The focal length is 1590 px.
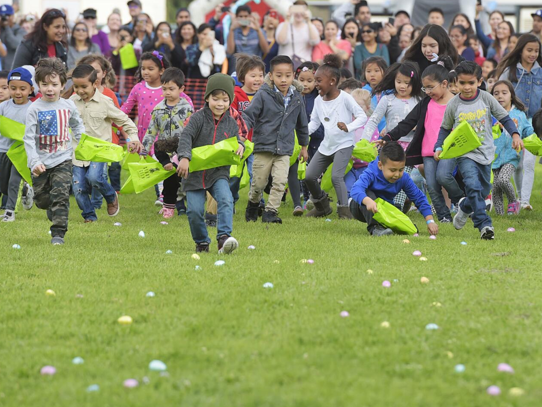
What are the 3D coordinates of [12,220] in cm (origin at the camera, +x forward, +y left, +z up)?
(1879, 306, -20)

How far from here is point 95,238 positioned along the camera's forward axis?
16369 mm

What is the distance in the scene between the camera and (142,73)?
21041mm

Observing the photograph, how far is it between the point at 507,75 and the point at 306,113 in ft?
9.41

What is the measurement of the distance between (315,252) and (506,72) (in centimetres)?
833

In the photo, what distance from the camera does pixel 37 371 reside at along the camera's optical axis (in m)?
8.38

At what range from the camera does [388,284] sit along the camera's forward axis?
1171cm

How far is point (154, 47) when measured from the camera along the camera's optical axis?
96.4 ft

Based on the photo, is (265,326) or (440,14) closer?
(265,326)

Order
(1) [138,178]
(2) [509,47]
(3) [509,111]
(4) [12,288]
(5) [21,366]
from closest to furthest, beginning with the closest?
(5) [21,366]
(4) [12,288]
(1) [138,178]
(3) [509,111]
(2) [509,47]

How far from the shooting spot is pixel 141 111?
2117 centimetres

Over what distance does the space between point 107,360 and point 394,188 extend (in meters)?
8.69

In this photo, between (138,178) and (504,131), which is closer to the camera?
(138,178)

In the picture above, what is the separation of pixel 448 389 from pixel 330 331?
5.94 ft

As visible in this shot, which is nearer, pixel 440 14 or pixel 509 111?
pixel 509 111

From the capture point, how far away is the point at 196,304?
10772mm

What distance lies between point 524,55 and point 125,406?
49.3 feet

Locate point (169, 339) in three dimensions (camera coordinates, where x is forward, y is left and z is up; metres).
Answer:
(9.28, 0.60, -0.80)

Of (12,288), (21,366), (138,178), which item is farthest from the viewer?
(138,178)

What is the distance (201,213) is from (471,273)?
289 cm

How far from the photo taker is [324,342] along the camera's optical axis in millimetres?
9149

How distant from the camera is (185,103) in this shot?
1972 centimetres

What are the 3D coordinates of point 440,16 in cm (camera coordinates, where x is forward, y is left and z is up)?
(3184, -340, 374)
